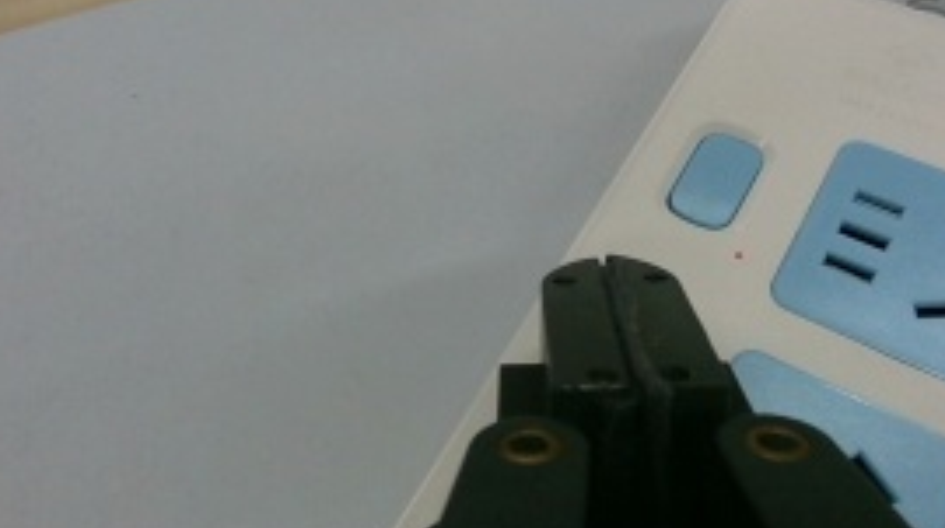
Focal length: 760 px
**What gripper opening do I need for the blue switch at pixel [708, 190]? A rough figure will do. Answer in a sentence.**
The physical width of the blue switch at pixel [708, 190] comes out to 1 centimetre.

**What's the range from the camera to the power strip? A rough figure will do. Answer in a sentence.**
The estimated depth of the power strip from the camera is 12 centimetres.

**How much distance separates the camera from the blue switch at pixel [708, 190]? A rough figure will do. Answer in a sentence.**
Along the camera's viewing axis, the blue switch at pixel [708, 190] is 12 centimetres out.

